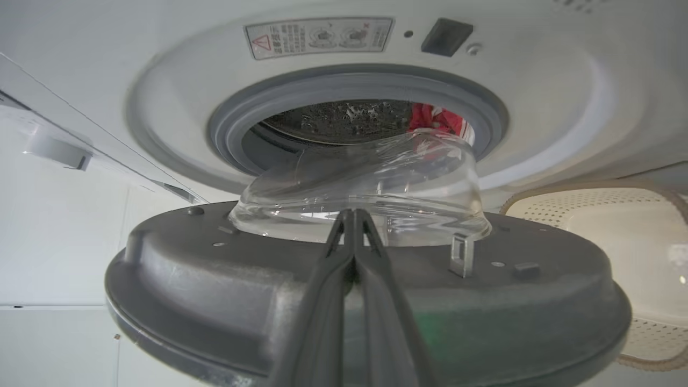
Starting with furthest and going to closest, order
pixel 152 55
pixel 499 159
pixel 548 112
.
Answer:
pixel 499 159 > pixel 548 112 > pixel 152 55

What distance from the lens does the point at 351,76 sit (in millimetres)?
171

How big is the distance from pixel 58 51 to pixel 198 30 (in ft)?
0.267

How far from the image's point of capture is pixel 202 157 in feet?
0.980

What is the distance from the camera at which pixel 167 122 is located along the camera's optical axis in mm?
223

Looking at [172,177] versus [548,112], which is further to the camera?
[172,177]

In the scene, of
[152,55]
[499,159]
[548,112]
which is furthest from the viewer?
[499,159]

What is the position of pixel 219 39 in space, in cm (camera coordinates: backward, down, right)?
(-13.9, -9.4, -6.7)

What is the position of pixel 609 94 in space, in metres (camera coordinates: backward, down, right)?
(-0.149, -0.071, 0.160)

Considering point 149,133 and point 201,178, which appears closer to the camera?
point 149,133

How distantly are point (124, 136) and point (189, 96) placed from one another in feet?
0.338

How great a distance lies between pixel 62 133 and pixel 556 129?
0.429 metres

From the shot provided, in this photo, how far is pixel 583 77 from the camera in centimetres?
14.3

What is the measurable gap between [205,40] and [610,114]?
0.837ft

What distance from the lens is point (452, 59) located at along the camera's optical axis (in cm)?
15.3

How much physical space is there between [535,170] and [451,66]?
0.667ft

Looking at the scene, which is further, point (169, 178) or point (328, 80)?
point (169, 178)

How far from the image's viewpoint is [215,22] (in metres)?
0.128

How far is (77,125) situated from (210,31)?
178mm

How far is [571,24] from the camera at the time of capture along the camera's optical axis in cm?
11.0

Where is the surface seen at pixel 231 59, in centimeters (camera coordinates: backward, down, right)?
(-15.6, -9.3, -6.7)

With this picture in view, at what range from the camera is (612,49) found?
0.117 m

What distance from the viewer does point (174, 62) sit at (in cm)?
15.2
